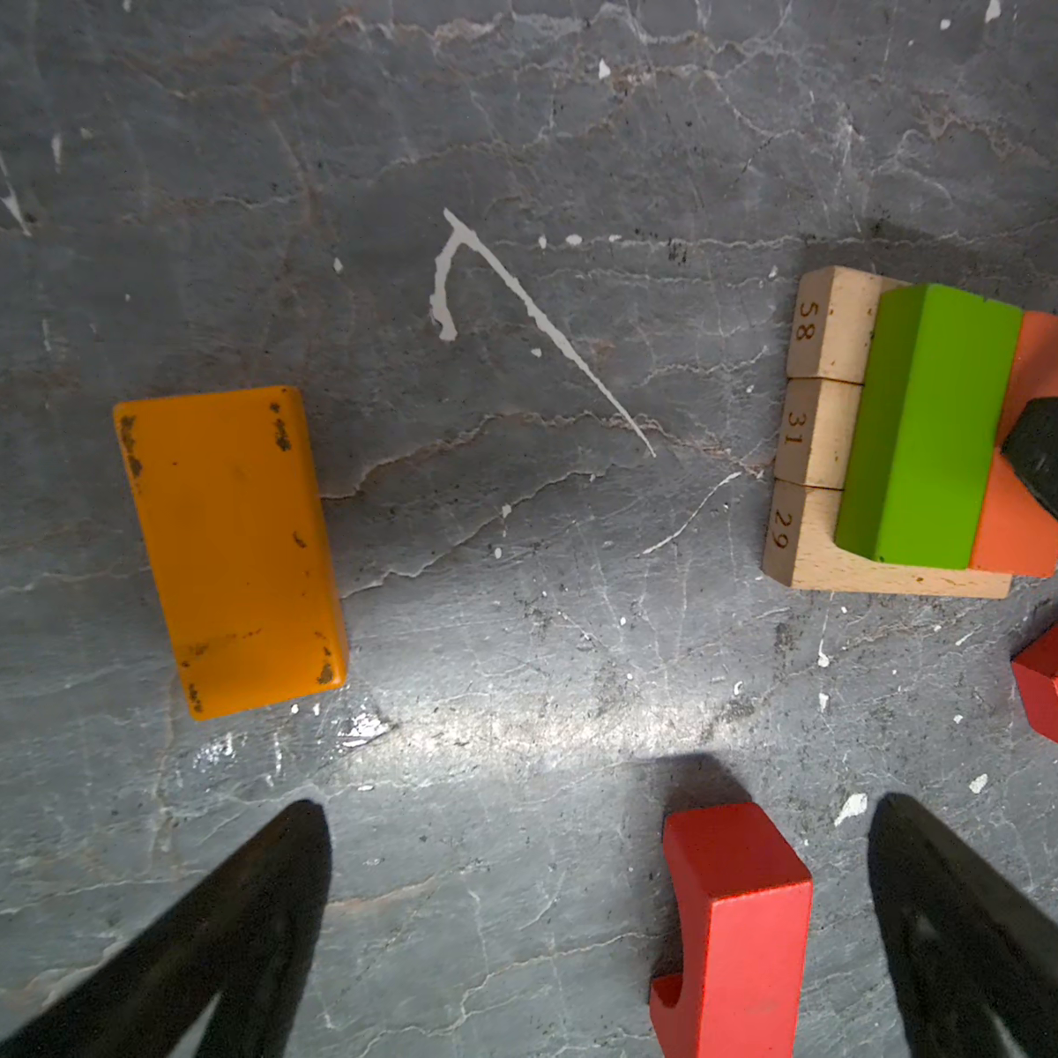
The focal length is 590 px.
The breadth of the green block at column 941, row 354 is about 0.032 metres.
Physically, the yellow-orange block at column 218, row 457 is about 0.058 metres in length.
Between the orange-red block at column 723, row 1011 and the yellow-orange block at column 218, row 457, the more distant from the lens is the orange-red block.
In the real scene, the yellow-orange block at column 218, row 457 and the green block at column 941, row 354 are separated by 0.152 metres, point to point.
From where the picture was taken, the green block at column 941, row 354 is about 0.134 metres away.
